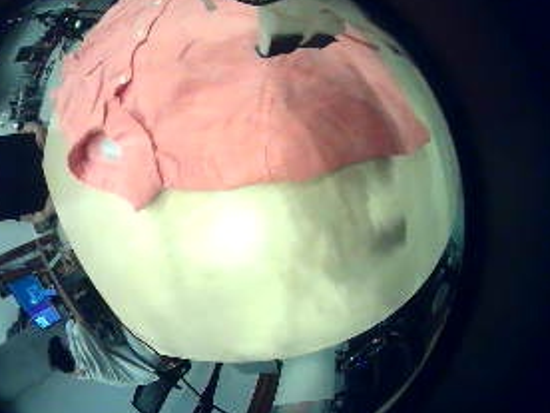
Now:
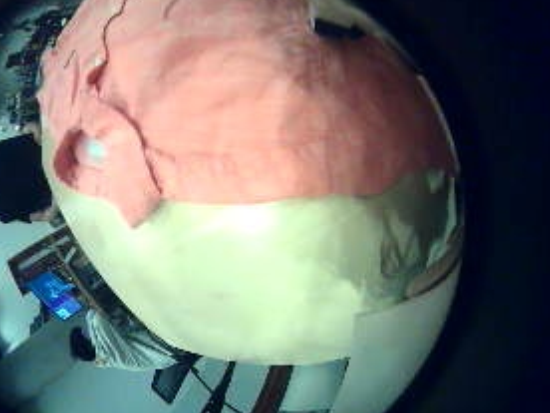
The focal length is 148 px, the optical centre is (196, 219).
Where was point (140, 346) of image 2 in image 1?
[121, 360]
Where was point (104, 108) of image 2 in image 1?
[125, 117]
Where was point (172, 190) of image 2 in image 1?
[174, 181]
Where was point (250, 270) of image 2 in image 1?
[230, 246]
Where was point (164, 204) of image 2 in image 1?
[164, 194]
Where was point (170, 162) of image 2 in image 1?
[174, 160]
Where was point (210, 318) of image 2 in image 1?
[196, 306]
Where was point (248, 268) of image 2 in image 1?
[229, 244]
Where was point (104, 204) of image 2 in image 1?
[108, 198]
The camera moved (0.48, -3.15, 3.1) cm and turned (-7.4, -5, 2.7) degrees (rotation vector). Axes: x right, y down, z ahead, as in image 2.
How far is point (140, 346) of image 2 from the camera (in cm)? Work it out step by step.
Same point in image 1: (121, 360)
Lens distortion: too large to triangulate
Estimated depth ≈ 84.1 cm
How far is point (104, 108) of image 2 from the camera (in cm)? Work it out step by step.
Same point in image 1: (125, 117)
Lens distortion: too large to triangulate
Estimated depth ≈ 8.3 cm
